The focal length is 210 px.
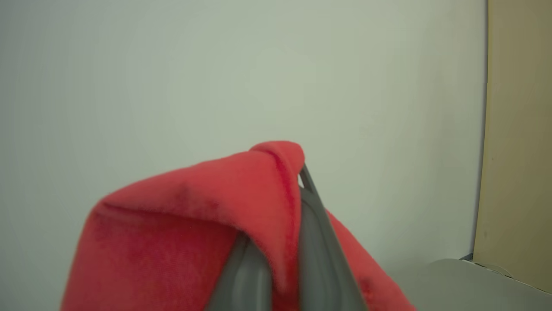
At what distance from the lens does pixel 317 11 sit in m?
0.662

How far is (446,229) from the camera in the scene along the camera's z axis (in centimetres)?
100.1

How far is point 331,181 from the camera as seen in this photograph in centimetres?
77.3

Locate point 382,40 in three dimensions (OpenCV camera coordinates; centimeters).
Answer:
(37.7, -46.9, 75.6)

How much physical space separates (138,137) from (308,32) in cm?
59.5

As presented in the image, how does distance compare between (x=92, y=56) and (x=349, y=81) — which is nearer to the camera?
(x=92, y=56)

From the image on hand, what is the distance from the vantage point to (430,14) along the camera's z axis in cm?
75.8

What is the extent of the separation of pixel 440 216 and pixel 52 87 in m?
1.446

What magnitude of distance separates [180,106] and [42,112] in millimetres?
317

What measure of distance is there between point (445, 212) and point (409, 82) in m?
0.627

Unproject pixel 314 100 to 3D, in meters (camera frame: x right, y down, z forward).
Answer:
(0.122, -0.235, 0.709)

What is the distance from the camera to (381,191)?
2.785ft

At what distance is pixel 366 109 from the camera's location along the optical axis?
30.81 inches

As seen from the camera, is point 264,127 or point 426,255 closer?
point 264,127

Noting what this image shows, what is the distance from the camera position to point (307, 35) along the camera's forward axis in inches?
26.43

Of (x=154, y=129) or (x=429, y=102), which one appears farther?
(x=429, y=102)

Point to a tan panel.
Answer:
(517, 130)

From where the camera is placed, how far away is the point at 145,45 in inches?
21.24
